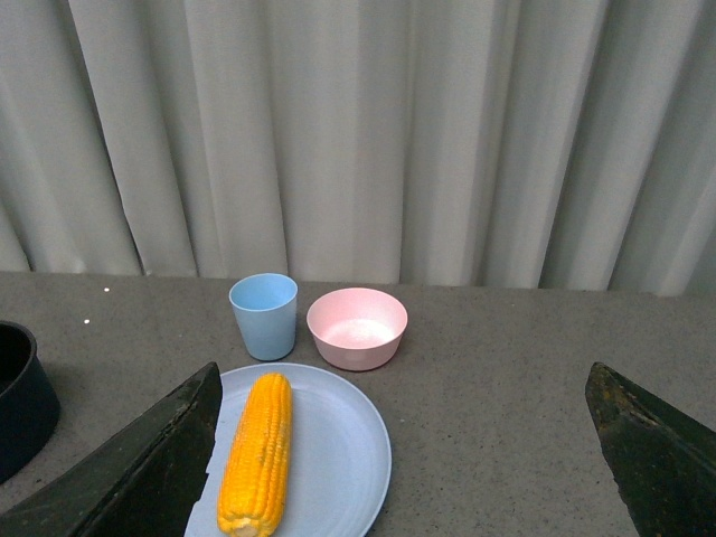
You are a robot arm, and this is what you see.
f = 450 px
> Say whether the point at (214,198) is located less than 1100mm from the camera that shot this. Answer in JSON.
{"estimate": true}
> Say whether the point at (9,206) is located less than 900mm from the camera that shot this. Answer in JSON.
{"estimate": true}
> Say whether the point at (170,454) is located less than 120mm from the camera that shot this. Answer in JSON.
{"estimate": true}
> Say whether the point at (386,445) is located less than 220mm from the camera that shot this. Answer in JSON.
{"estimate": false}
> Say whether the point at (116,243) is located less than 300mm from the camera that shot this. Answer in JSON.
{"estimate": false}
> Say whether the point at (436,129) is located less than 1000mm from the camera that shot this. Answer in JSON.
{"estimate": true}
